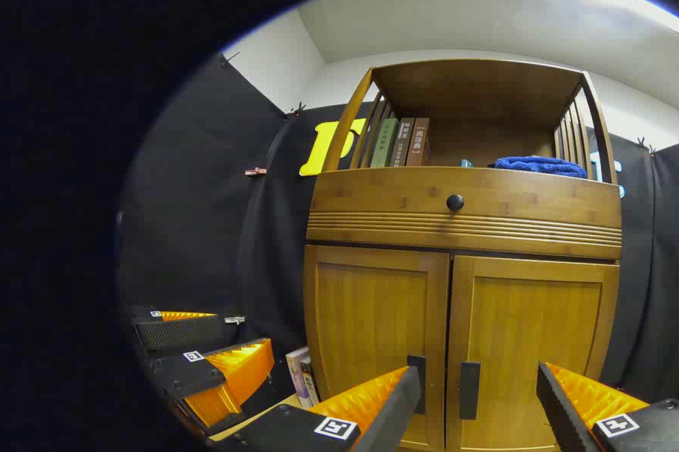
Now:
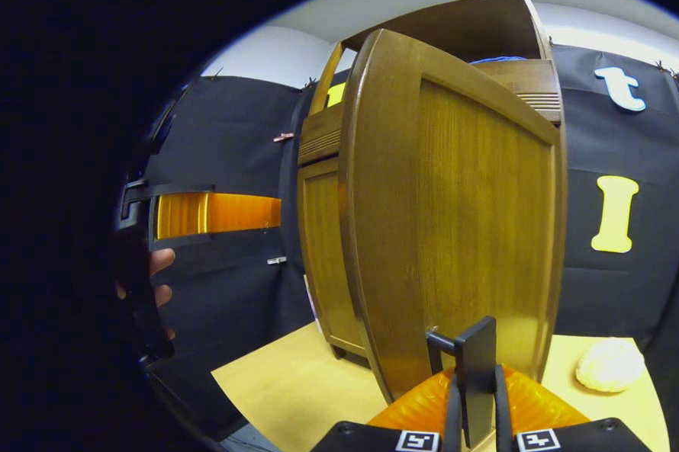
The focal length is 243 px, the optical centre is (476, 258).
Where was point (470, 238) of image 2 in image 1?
[510, 321]
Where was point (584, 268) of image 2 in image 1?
hidden
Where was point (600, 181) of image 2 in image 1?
hidden
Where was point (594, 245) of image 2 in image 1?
hidden
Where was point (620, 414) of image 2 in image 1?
hidden
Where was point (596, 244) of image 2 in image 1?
hidden
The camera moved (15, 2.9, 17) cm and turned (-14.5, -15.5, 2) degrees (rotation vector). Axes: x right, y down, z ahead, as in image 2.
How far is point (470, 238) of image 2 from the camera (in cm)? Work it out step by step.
In image 1: (510, 321)
Lens distortion: too large to triangulate
Depth ~ 16.3 cm
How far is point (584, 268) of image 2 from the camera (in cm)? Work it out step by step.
In image 1: hidden, so can't triangulate
Depth ~ 73.8 cm
